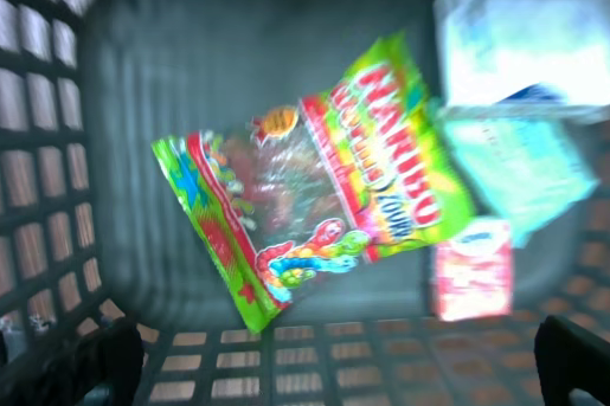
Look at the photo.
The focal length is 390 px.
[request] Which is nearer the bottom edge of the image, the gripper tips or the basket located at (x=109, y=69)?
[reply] the gripper tips
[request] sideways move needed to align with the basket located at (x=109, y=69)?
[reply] 14.1 cm left
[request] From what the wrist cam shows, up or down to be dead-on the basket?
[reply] up
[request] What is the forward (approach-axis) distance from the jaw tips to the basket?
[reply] around 17.3 cm
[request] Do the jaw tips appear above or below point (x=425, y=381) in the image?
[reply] above
